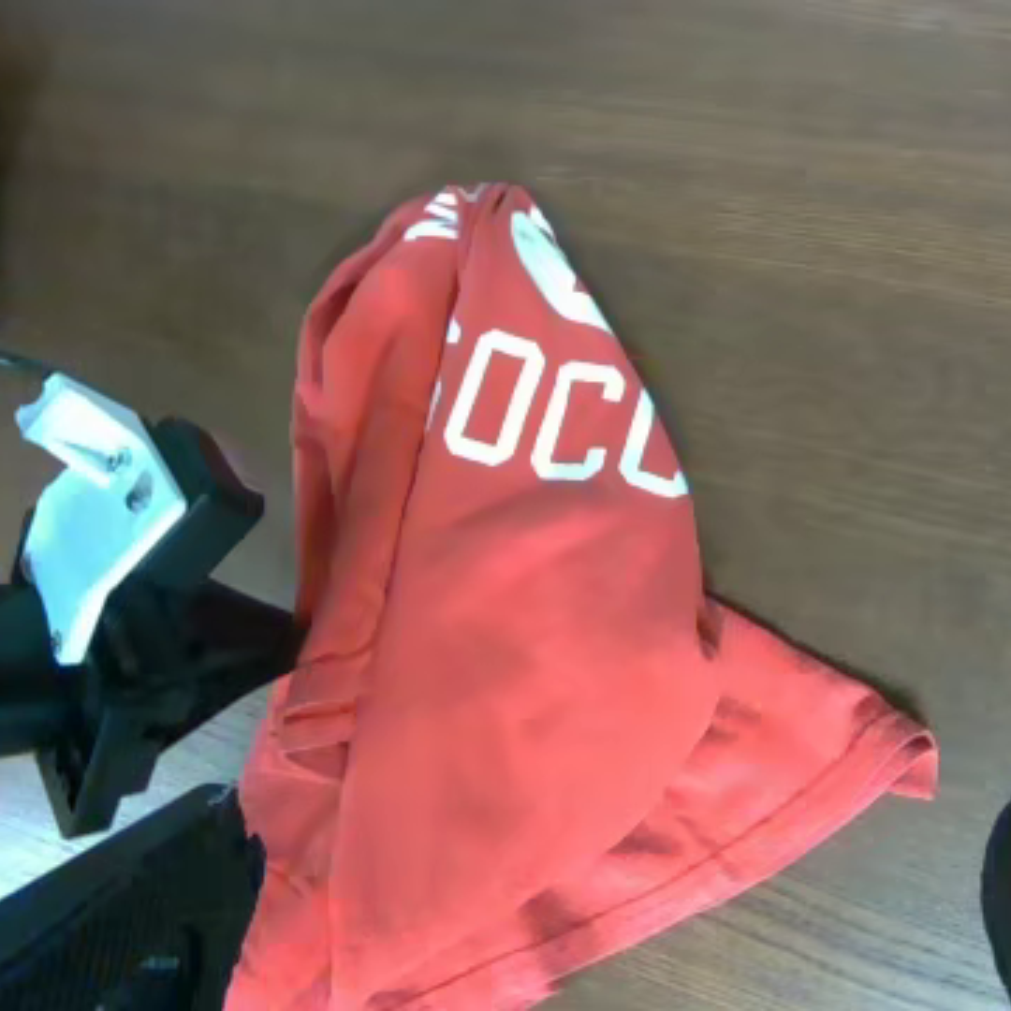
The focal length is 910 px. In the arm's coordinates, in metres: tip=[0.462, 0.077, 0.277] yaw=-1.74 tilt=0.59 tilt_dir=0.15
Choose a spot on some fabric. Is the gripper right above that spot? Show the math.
Fabric: at (554, 754)
Spot straight below the gripper: (766, 678)
Error right in the image ~ -0.082 m
Error up in the image ~ -0.029 m
Image right, in the arm's axes = (cos(yaw), sin(yaw)) = (cos(-1.74), sin(-1.74)) = (-0.168, -0.986)
Image up, in the arm's axes = (-sin(yaw), cos(yaw)) = (0.986, -0.168)
Move = error right * image right + error up * image up = -0.082 * (-0.168, -0.986) + (-0.029) * (0.986, -0.168) = (-0.015, 0.086) m
Goal = tip + move = (0.462, 0.077) + (-0.015, 0.086) = (0.447, 0.163) m
Distance to move = sqrt((-0.015)**2 + 0.086**2) = 0.087 m
Lined up (within 0.02 m)? 0.087 >= 0.02, so no
